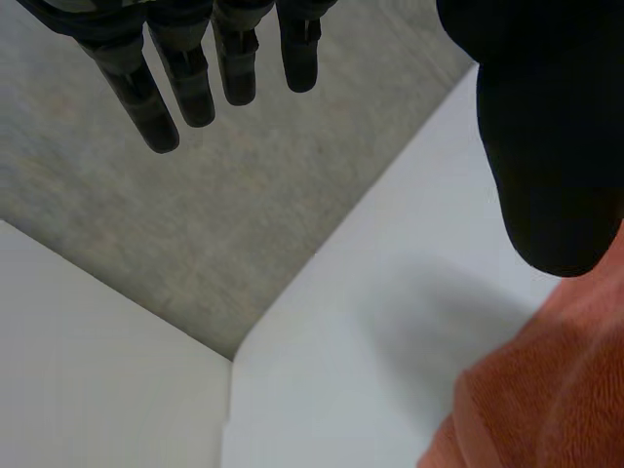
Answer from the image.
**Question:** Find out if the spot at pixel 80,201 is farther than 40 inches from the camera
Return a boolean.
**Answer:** False

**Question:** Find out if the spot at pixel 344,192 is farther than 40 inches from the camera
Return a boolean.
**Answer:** False

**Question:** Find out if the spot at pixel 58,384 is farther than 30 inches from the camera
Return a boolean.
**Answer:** False

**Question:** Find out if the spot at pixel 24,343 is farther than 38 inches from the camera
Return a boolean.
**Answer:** False

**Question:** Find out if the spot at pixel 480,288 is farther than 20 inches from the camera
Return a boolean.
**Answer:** False

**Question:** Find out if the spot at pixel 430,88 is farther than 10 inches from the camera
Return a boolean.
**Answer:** True

